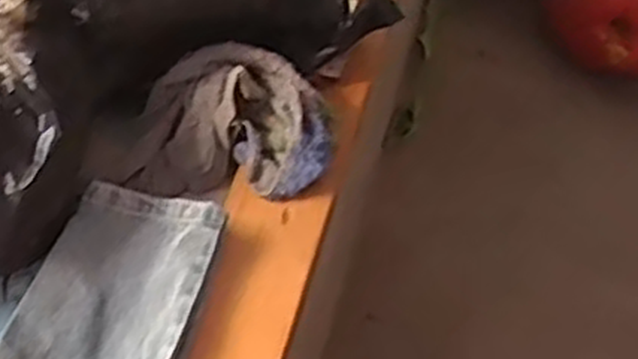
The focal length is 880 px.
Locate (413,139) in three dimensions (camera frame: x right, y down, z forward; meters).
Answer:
(0.182, -0.079, 1.848)

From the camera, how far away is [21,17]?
73.9cm

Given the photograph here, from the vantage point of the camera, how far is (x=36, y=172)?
728 millimetres

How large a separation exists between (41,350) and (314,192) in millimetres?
290

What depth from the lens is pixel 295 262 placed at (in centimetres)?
78.6

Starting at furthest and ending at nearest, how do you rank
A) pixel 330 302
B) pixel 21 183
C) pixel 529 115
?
pixel 529 115 → pixel 330 302 → pixel 21 183

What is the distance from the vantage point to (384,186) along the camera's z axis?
1.799 meters

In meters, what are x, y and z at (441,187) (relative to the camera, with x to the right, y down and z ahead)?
(0.234, 0.017, 1.823)

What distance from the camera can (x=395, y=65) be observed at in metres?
1.897

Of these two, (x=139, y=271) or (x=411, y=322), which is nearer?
(x=139, y=271)

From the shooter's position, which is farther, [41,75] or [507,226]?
[507,226]

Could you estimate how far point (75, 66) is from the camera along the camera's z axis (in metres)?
0.782

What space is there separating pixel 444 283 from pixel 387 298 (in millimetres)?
118

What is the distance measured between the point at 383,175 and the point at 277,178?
3.316 feet

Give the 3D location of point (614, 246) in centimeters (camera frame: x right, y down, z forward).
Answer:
(54.4, 12.7, 180.1)

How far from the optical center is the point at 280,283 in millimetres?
765

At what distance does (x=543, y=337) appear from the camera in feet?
5.741

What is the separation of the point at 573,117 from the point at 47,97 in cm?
137.6

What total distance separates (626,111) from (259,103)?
49.75 inches

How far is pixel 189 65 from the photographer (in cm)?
84.7

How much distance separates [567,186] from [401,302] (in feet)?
1.324

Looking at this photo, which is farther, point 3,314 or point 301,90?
point 301,90

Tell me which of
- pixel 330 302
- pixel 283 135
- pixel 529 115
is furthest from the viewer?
pixel 529 115
